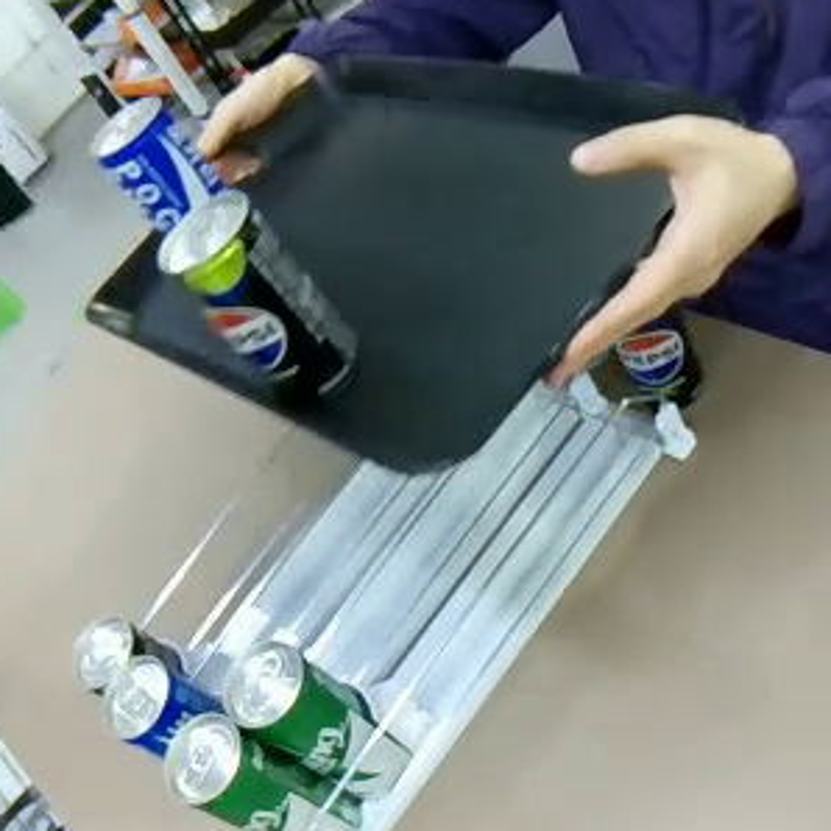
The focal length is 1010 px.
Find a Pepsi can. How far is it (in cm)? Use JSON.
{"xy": [659, 361], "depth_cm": 65.2}
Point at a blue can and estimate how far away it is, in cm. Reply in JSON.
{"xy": [151, 698], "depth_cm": 54.4}
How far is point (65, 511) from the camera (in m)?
0.892
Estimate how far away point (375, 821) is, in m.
0.610
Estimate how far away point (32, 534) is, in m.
0.896
